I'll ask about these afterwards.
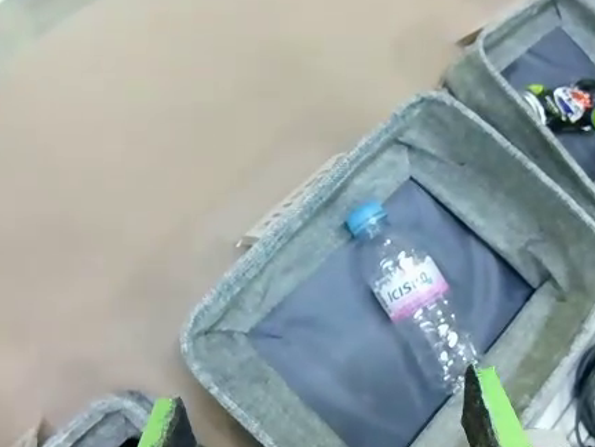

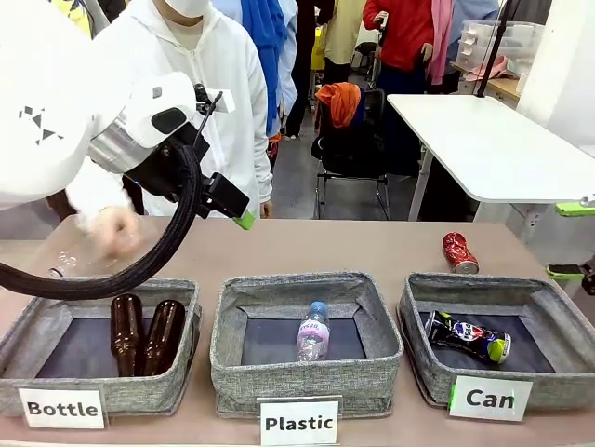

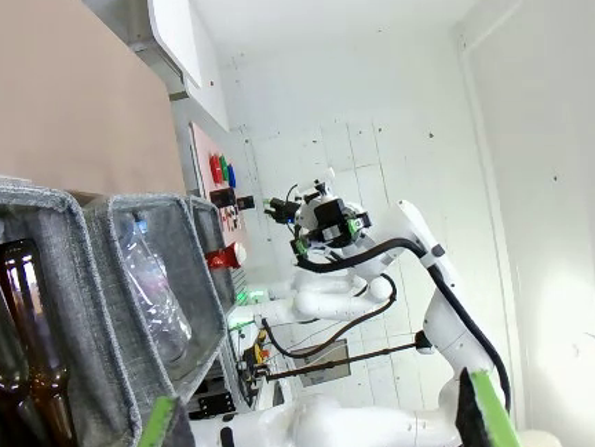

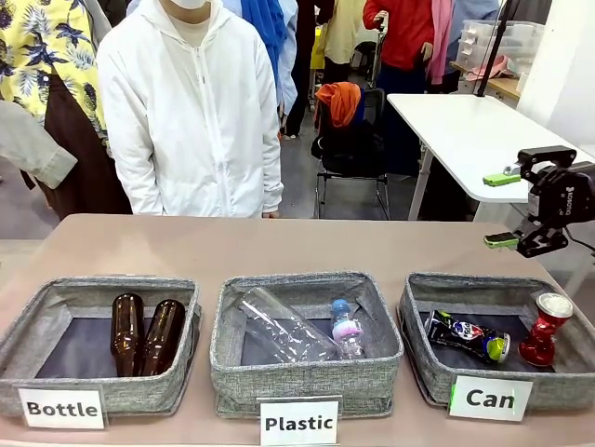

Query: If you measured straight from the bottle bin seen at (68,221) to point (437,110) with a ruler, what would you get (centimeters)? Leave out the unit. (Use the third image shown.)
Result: 364.6
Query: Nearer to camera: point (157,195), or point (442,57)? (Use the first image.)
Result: point (157,195)
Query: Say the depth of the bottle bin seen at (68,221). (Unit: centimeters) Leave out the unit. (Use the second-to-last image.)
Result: 38.5
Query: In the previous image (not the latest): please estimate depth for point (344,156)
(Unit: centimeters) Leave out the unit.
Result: 370.5
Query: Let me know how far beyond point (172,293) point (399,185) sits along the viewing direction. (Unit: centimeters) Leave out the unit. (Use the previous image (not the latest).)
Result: 295.7
